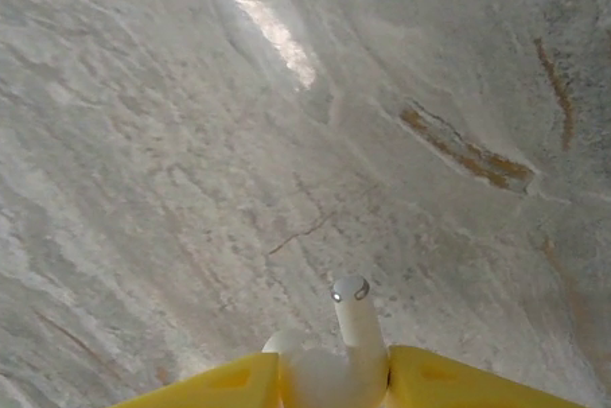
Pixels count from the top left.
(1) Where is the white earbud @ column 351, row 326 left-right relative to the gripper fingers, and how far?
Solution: Right 0.3 centimetres.
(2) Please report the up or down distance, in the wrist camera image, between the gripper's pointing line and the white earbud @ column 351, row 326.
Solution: Up 1.3 centimetres.
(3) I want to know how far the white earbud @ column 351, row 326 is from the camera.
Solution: 8.7 centimetres.
